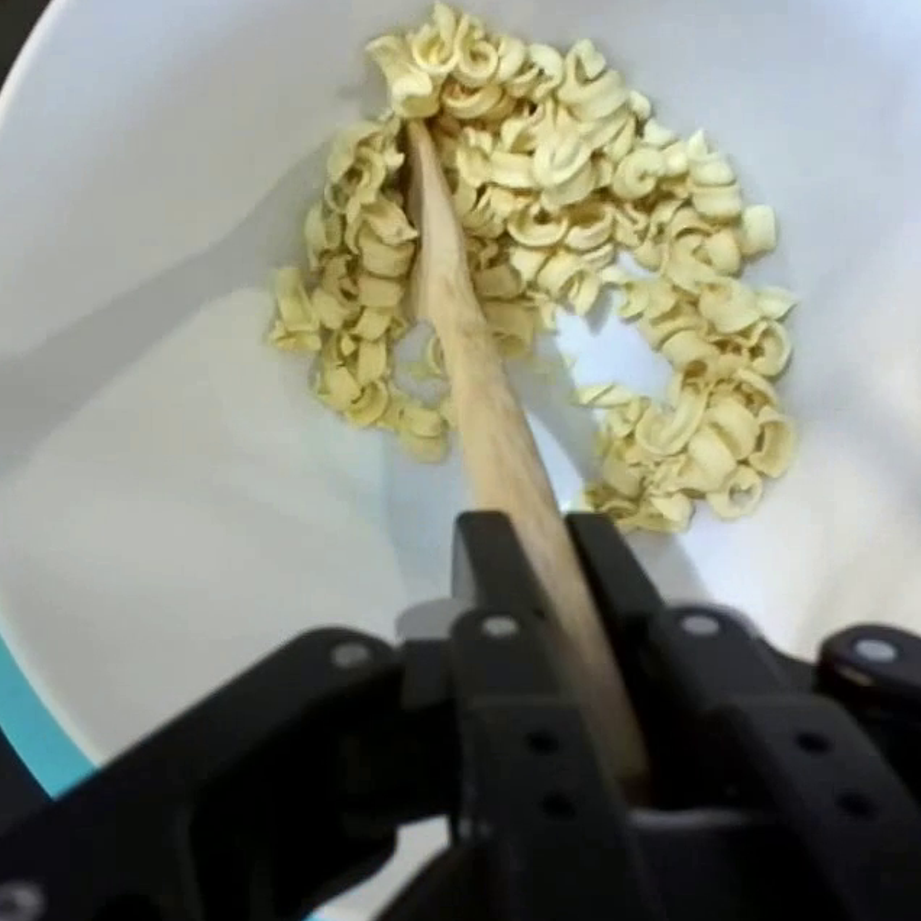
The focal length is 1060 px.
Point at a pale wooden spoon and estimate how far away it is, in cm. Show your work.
Location: (511, 487)
Edges: (467, 475), (535, 451)
Size in pixels = √((535 - 467)² + (475 - 451)²) = 72 px
Physical size ≈ 1.3 cm
Distance from the camera = focal length · physical size / size in pixels = 1060 · 1.3 / 72 = 19.1 cm
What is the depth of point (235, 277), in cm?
34.6
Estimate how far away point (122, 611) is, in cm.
30.1
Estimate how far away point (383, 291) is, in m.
0.358
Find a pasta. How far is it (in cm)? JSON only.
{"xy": [588, 190], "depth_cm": 33.9}
